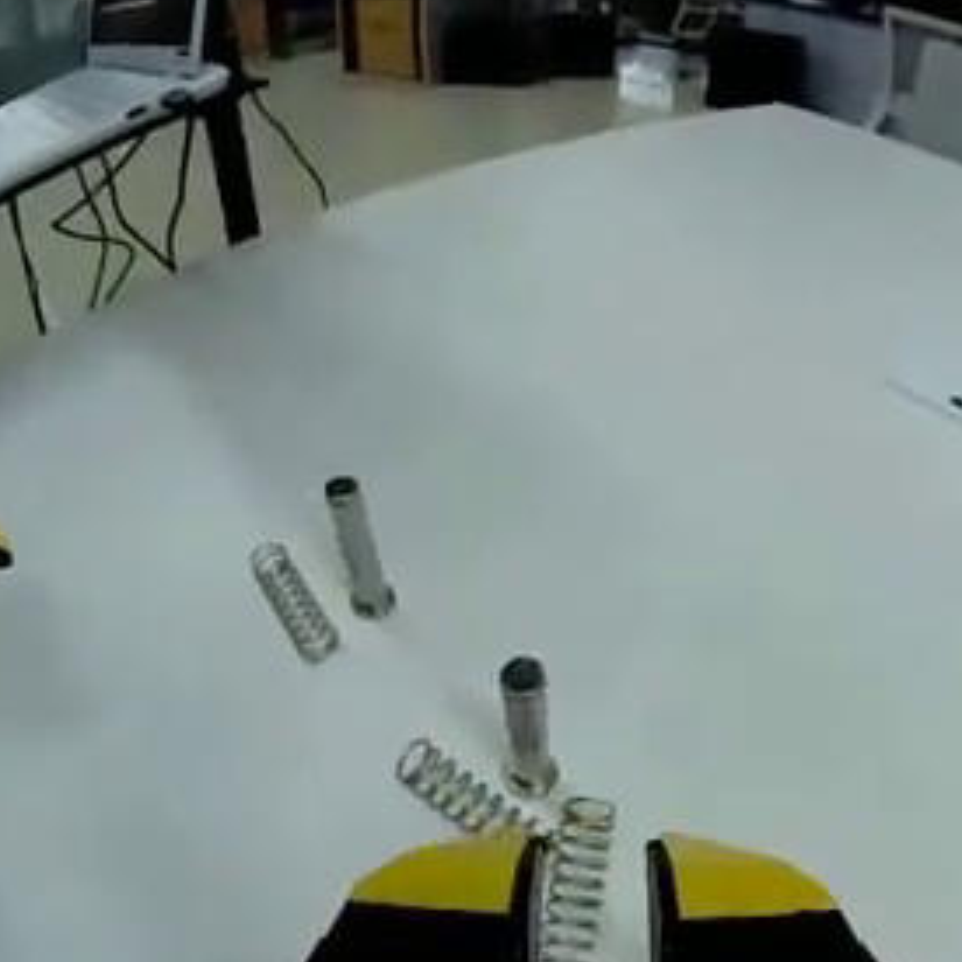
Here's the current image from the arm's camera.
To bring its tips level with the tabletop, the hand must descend 3.0 inches.
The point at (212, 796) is 0.0 inches above the tabletop.
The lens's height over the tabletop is 8.2 inches.
